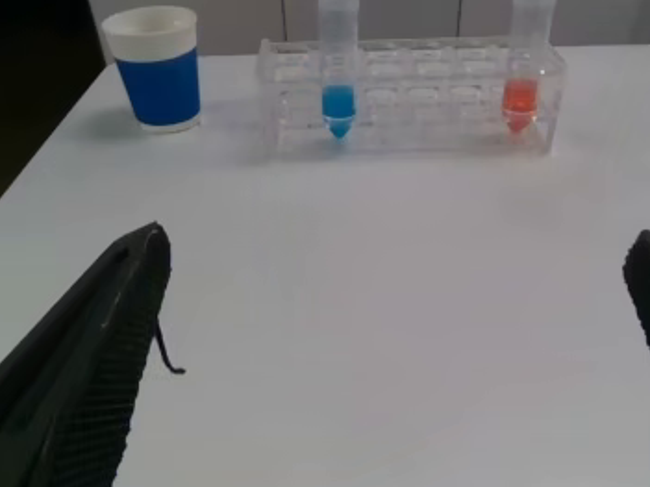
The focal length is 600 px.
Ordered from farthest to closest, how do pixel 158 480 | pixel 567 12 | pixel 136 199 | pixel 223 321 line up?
1. pixel 567 12
2. pixel 136 199
3. pixel 223 321
4. pixel 158 480

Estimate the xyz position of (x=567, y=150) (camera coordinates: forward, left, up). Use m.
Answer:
(0.492, -0.201, 0.076)

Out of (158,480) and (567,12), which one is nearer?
(158,480)

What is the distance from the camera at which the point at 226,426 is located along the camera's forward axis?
0.956ft

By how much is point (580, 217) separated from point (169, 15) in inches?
15.10

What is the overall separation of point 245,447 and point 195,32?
365 mm

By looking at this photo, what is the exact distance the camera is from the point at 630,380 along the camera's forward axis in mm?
303

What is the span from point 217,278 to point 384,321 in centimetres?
11.1

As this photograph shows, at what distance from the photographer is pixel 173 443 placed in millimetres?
286

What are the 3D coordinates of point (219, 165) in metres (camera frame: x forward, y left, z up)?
(0.494, 0.086, 0.063)

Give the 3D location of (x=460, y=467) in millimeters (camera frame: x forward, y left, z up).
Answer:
(269, -62, -103)

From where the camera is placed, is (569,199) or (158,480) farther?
(569,199)

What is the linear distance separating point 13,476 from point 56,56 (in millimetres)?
3208

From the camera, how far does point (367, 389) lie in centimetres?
30.6

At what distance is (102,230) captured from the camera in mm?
428

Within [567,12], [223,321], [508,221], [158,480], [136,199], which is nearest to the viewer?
[158,480]

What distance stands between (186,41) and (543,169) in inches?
12.14

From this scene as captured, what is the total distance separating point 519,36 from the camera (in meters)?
0.46

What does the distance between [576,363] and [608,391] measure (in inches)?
0.85

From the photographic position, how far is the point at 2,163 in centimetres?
212.5

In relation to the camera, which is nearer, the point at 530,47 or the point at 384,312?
the point at 384,312

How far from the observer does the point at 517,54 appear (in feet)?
1.55

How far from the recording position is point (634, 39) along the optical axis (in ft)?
3.69
